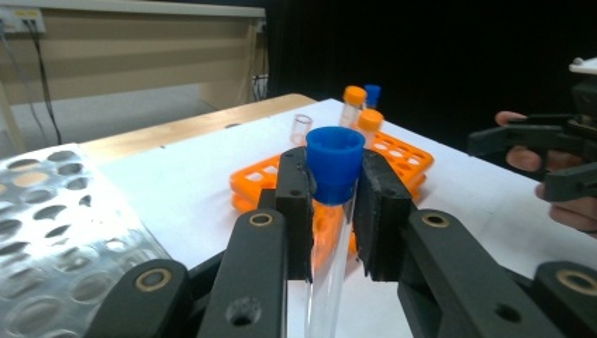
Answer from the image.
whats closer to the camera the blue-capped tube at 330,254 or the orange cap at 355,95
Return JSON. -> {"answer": "blue-capped tube"}
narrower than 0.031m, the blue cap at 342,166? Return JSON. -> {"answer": true}
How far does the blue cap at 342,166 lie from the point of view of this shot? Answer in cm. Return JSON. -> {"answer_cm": 9.4}
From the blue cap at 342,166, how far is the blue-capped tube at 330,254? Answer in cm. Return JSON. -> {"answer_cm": 2.9}
